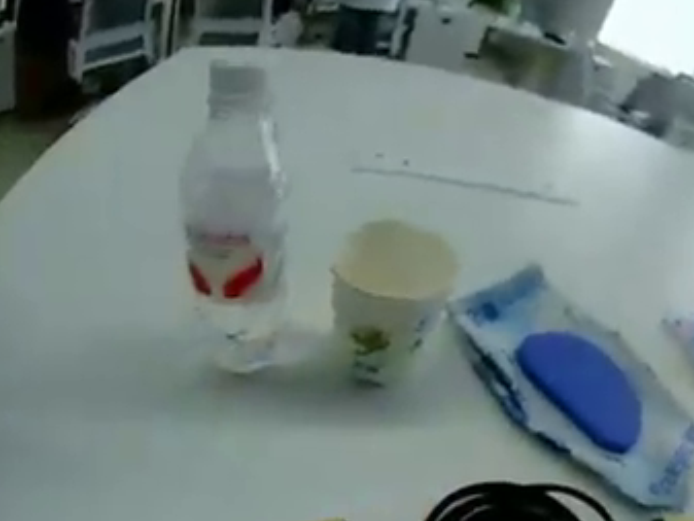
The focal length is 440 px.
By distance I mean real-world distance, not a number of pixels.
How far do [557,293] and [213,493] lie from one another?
29.7cm

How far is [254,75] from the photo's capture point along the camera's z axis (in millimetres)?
171

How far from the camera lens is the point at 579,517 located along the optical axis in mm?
194

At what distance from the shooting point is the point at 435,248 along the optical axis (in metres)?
0.250

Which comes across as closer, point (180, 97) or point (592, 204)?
point (592, 204)

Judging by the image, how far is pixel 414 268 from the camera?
0.796ft

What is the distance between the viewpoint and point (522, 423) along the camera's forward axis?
0.243 metres

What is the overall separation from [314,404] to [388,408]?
0.149 feet

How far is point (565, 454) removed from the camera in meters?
0.228

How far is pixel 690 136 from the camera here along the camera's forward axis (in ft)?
5.008

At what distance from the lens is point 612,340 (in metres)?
0.295

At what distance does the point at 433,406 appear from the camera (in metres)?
0.255

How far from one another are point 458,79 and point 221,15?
5.989 feet

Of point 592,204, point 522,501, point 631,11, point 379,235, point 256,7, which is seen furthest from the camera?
point 631,11

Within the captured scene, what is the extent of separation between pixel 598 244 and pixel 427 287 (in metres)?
0.322

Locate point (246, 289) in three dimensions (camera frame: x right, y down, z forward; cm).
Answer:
(-5.1, 1.3, 21.8)

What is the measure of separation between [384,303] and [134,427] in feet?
0.545

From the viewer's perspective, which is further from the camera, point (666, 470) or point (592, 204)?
point (592, 204)

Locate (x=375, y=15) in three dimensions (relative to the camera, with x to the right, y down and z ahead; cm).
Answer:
(5.6, -150.5, 240.5)

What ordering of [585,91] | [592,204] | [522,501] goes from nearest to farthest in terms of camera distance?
[522,501], [592,204], [585,91]

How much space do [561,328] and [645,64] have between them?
12.022 ft

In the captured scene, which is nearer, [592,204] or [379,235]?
[379,235]

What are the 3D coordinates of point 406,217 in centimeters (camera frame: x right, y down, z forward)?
(5.7, -4.2, 42.1)
